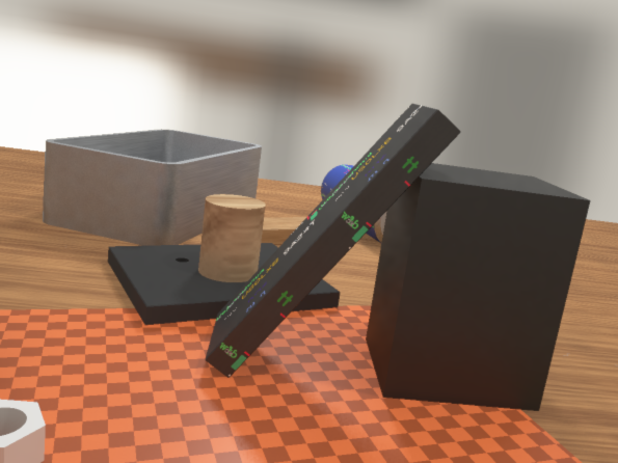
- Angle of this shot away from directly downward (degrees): 75°
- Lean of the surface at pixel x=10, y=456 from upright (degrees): 0°
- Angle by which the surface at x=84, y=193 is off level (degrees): 90°
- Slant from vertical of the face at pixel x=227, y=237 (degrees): 0°
